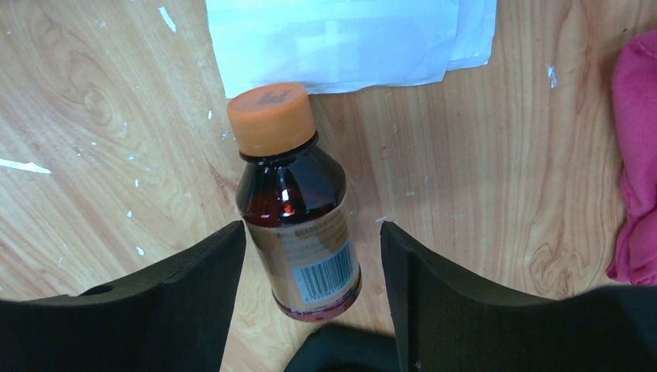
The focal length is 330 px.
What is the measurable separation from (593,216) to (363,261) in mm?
125

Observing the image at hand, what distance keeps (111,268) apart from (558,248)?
0.847 feet

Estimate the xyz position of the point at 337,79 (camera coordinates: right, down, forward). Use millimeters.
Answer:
(5, -41, 129)

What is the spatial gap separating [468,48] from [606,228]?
136 millimetres

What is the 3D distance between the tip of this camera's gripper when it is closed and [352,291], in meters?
0.03

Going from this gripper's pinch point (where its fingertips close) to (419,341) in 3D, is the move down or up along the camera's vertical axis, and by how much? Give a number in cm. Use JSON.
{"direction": "down", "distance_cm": 2.2}

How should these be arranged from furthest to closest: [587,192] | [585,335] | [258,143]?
[587,192]
[258,143]
[585,335]

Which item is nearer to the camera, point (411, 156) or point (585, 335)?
point (585, 335)

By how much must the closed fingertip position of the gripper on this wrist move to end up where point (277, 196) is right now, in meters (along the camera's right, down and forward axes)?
(-0.011, -0.015, -0.032)

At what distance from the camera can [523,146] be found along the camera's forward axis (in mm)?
152

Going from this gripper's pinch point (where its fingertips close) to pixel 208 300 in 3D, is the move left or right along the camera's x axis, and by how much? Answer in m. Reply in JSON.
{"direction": "left", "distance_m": 0.030}

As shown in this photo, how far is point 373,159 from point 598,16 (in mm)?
99

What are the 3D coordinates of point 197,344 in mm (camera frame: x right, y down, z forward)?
(-36, 45, 94)

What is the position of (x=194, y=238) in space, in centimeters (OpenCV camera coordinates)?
(-7.1, 2.9, 18.0)

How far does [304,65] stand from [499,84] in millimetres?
80

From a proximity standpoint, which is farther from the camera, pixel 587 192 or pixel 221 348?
pixel 587 192

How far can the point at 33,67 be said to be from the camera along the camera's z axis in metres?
0.13

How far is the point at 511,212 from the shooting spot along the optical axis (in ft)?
0.57

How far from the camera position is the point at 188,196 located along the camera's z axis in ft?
0.54

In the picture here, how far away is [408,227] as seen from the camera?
0.585ft

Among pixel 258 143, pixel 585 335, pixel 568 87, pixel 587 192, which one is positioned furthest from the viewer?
pixel 587 192

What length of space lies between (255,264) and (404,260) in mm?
111

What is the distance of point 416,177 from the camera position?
161mm

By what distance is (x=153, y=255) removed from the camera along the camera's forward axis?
187 mm

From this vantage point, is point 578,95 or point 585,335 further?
point 578,95

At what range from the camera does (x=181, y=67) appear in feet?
0.43

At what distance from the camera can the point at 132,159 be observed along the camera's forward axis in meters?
0.15
